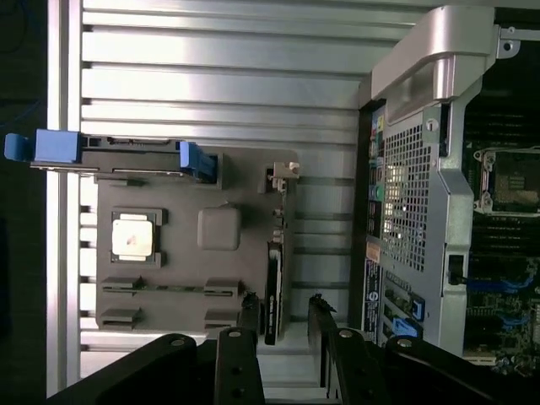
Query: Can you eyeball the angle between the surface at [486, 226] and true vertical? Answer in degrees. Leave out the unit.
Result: 89
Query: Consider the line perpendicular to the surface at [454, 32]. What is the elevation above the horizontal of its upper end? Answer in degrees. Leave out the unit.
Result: 80
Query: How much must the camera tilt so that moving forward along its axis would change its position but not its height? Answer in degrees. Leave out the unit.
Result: 88
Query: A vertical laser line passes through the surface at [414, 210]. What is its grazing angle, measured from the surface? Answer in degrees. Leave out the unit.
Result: 0
